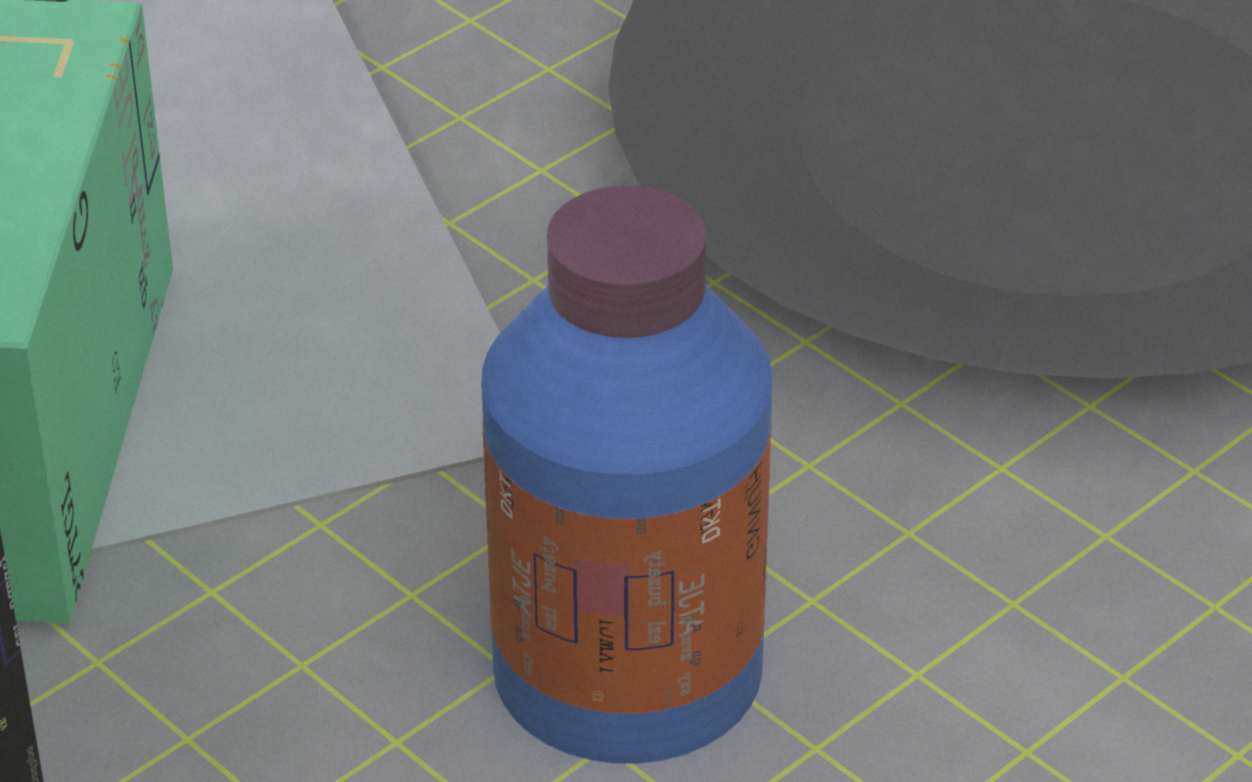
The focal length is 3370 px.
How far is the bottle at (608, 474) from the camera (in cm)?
66.2
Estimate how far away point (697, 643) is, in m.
0.671
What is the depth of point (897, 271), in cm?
79.8
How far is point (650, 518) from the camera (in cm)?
64.4
